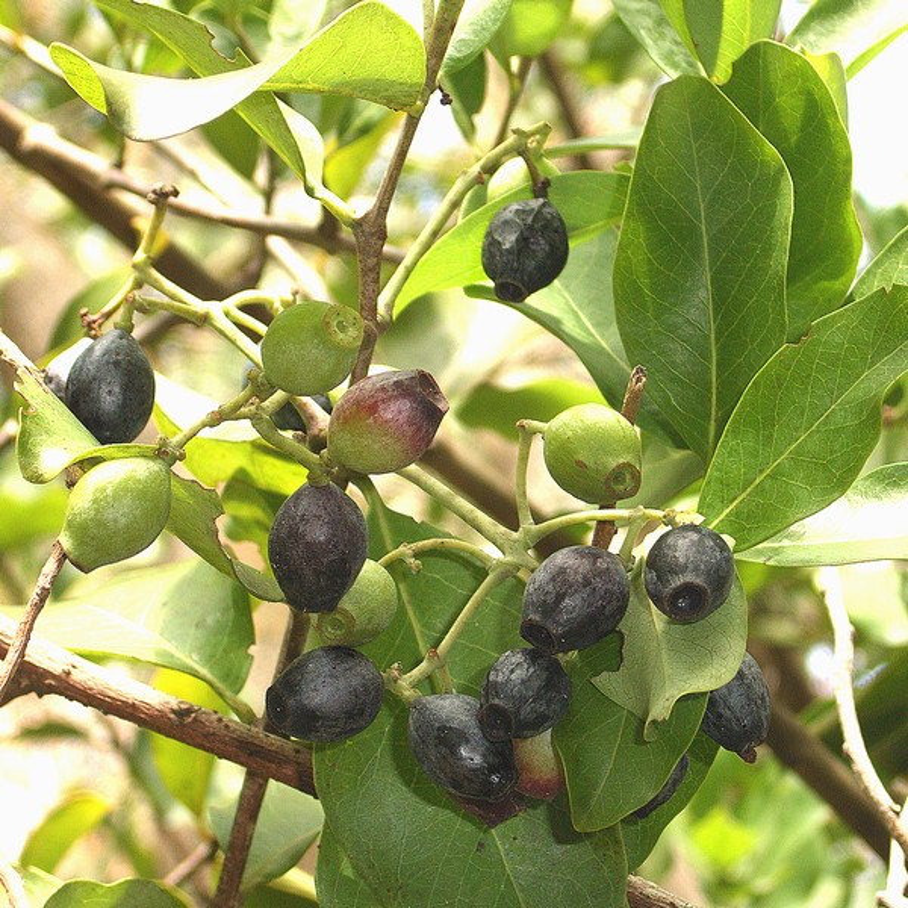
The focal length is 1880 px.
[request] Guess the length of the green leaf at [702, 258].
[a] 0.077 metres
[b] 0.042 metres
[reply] [b] 0.042 metres
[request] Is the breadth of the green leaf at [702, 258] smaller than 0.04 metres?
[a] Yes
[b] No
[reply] [a] Yes
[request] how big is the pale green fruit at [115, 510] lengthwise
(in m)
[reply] 0.013 metres
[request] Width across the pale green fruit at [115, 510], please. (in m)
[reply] 0.009 metres
